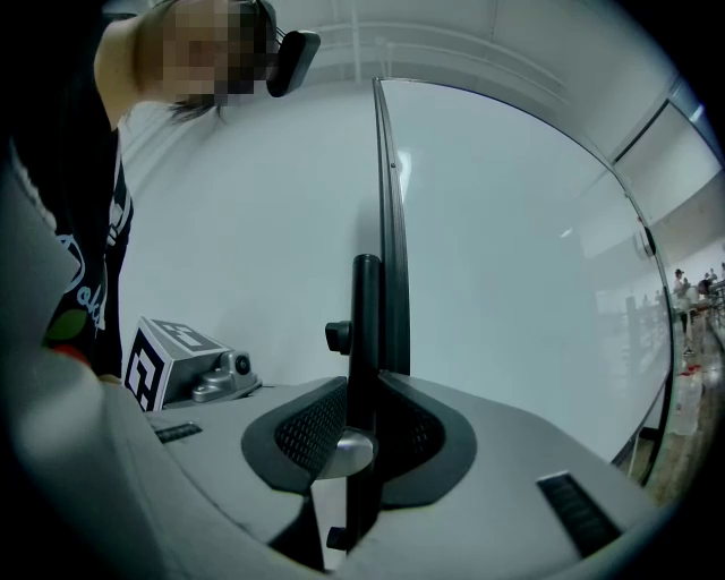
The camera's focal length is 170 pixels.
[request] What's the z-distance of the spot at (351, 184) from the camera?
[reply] 51.2 cm
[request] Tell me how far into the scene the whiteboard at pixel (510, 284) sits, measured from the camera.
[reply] 38.7 cm
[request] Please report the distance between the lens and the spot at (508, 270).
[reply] 39.9 cm
